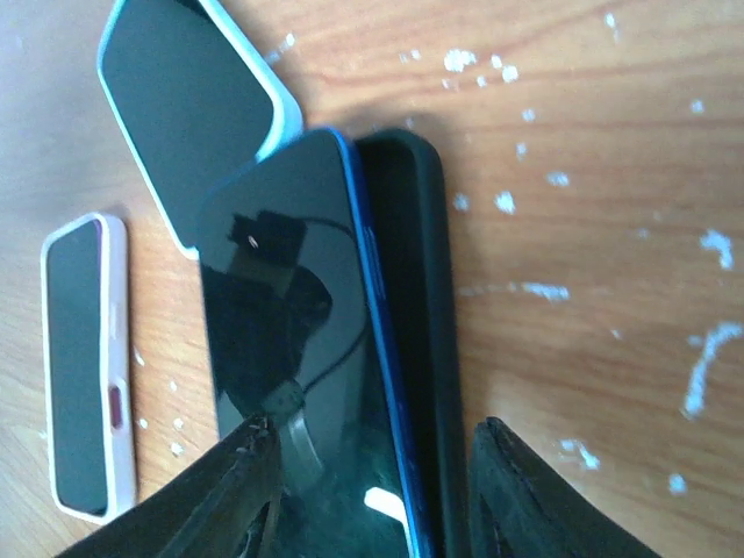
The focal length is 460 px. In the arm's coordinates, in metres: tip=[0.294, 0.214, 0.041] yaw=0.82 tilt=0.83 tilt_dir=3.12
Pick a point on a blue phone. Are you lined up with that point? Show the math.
Blue phone: at (303, 353)
Going straight down, the gripper lands at: (433, 413)
Offset right in the image ~ -0.036 m
Offset up in the image ~ 0.015 m
Image right, in the arm's axes = (cos(yaw), sin(yaw)) = (cos(0.82), sin(0.82)) = (0.682, 0.731)
Image up, in the arm's axes = (-sin(yaw), cos(yaw)) = (-0.731, 0.682)
Move = offset right * image right + offset up * image up = -0.036 * (0.682, 0.731) + 0.015 * (-0.731, 0.682) = (-0.036, -0.016) m
New position = tip + move = (0.294, 0.214) + (-0.036, -0.016) = (0.258, 0.198) m
Distance to move = sqrt((-0.036)**2 + (-0.016)**2) = 0.039 m
Lined up (within 0.02 m)? 0.039 >= 0.02, so no
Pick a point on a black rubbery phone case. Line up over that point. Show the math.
Black rubbery phone case: at (401, 165)
Going straight down, the gripper lands at: (433, 413)
Offset right in the image ~ -0.006 m
Offset up in the image ~ 0.065 m
Image right, in the arm's axes = (cos(yaw), sin(yaw)) = (cos(0.82), sin(0.82)) = (0.682, 0.731)
Image up, in the arm's axes = (-sin(yaw), cos(yaw)) = (-0.731, 0.682)
Move = offset right * image right + offset up * image up = -0.006 * (0.682, 0.731) + 0.065 * (-0.731, 0.682) = (-0.052, 0.040) m
New position = tip + move = (0.294, 0.214) + (-0.052, 0.040) = (0.242, 0.254) m
Distance to move = sqrt((-0.052)**2 + 0.040**2) = 0.066 m
Lined up before moving (within 0.02 m)? 0.066 >= 0.02, so no
